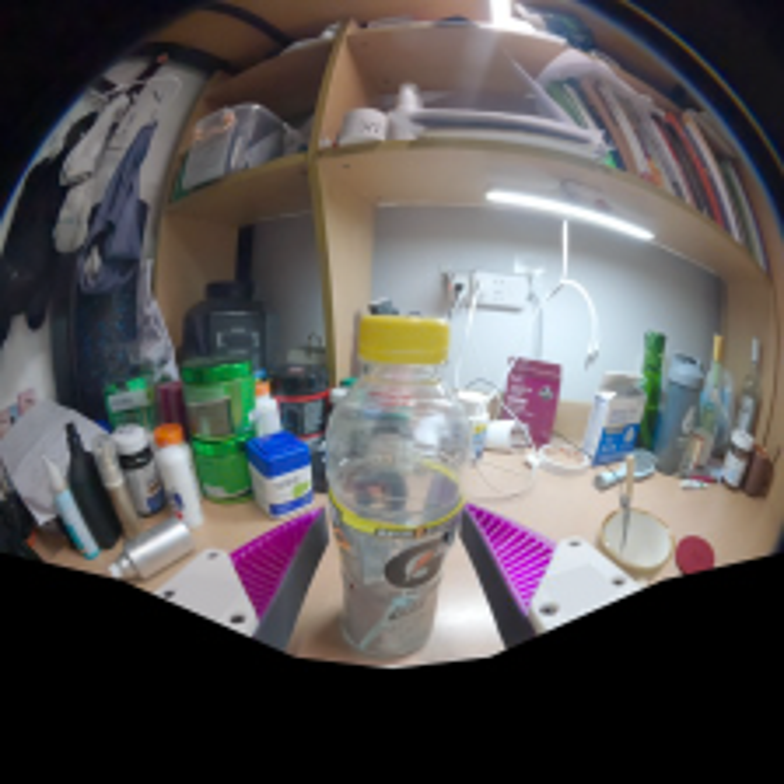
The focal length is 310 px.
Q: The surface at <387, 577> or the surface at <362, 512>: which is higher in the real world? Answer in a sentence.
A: Of the surface at <387, 577> and the surface at <362, 512>, the surface at <362, 512> is higher.
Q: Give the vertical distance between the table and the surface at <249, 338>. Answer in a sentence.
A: The surface at <249, 338> is 18.4 cm above the table.
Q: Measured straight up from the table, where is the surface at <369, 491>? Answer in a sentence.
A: Measured up from the table, the surface at <369, 491> is at 17.5 cm.
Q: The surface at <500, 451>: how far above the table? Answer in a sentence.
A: Relative to the table, the height of the surface at <500, 451> is 0.0 cm.
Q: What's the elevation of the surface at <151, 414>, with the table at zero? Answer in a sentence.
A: Relative to the table, the height of the surface at <151, 414> is 9.4 cm.
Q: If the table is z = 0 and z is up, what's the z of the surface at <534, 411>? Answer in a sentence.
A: The surface at <534, 411> is 7.3 cm above the table.
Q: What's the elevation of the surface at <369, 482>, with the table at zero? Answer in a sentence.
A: The surface at <369, 482> is 17.8 cm above the table.
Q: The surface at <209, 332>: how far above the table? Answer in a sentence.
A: Relative to the table, the height of the surface at <209, 332> is 20.1 cm.
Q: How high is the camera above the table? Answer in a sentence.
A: The camera is 23.6 cm above the table.
